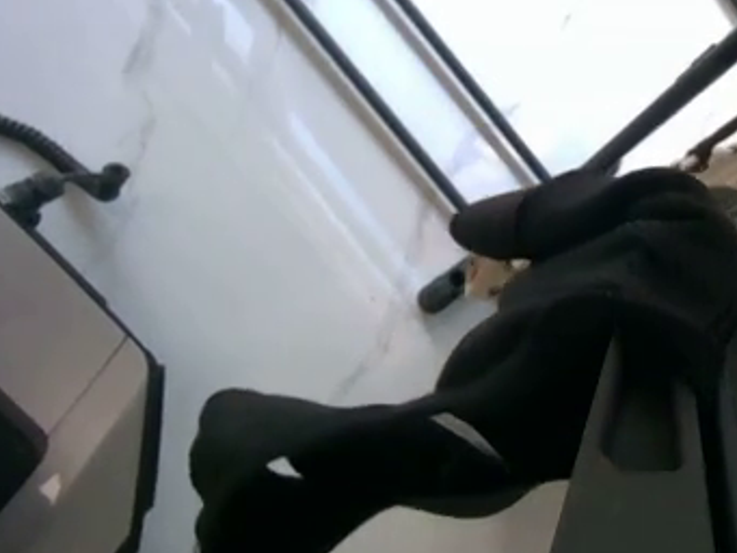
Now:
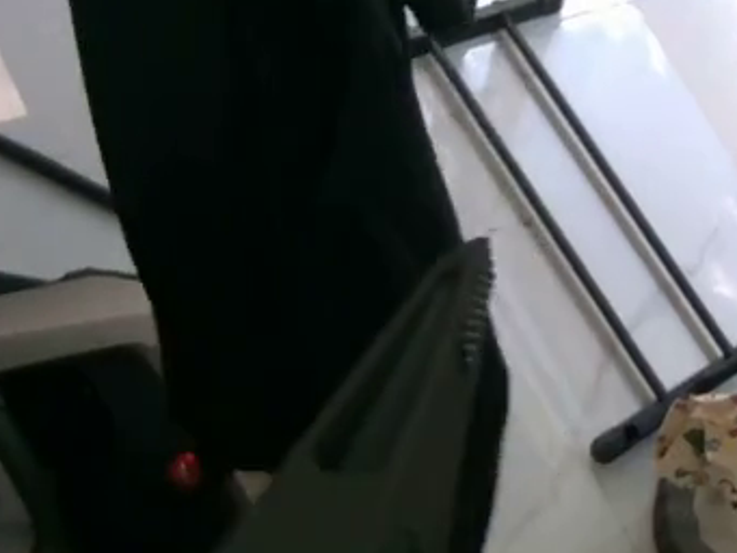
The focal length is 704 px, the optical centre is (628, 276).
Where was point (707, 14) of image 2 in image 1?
out of view
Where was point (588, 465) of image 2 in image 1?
[417, 316]
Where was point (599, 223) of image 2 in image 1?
[403, 62]
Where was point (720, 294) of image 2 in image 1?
[542, 133]
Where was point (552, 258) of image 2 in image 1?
[352, 102]
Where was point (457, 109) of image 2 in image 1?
out of view
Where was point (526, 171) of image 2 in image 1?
[310, 5]
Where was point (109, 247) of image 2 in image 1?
out of view
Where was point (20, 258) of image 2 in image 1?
out of view
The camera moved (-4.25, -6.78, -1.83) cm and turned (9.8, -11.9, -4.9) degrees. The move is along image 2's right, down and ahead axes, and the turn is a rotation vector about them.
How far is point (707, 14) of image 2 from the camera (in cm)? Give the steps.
Match in image 1: out of view, so can't triangulate
Depth by eye ≈ 142.4 cm
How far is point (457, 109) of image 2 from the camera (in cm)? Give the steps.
Match in image 1: out of view, so can't triangulate
Depth by eye ≈ 115.2 cm
